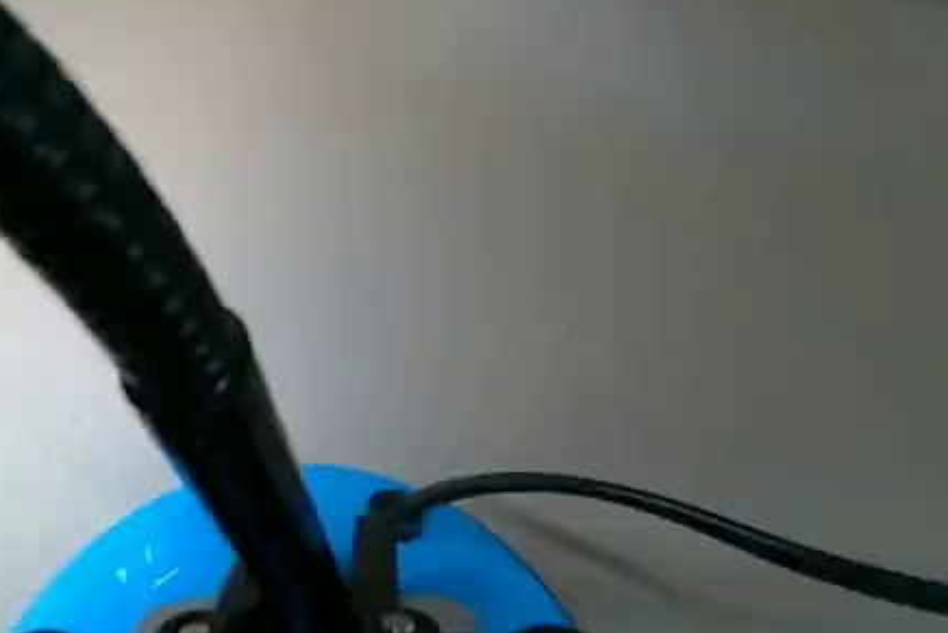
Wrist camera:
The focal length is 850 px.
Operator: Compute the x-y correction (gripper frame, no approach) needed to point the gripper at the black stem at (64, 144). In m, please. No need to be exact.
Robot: left by 0.01m; up by 0.07m
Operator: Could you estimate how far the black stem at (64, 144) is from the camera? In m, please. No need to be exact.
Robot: 0.05m
